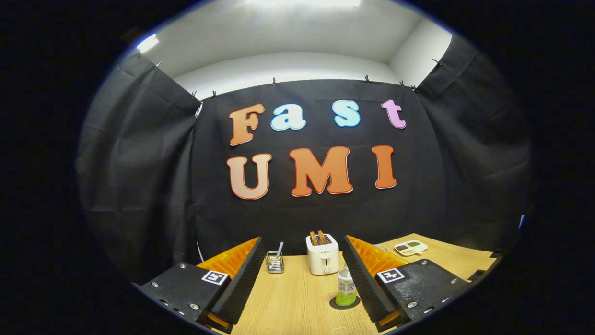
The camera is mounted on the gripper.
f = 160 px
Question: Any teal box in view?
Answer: No

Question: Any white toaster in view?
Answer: Yes

